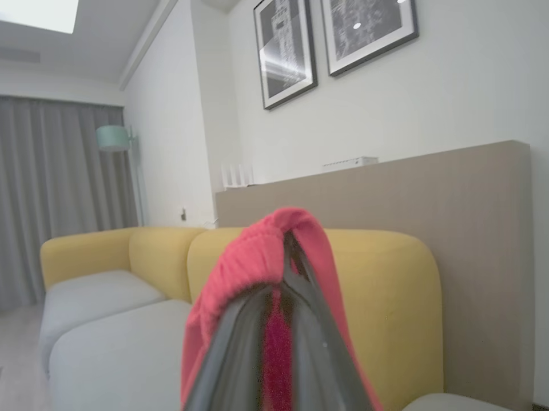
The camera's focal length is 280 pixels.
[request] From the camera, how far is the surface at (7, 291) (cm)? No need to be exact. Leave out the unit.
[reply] 248
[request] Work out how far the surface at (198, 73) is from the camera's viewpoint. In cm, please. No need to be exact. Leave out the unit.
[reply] 181
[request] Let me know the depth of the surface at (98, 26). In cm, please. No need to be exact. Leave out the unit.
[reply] 232
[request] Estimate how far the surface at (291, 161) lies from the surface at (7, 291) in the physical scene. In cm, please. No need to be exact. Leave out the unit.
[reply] 294
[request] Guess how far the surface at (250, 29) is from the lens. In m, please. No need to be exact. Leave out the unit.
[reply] 1.82
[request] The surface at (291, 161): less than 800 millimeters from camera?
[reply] nope
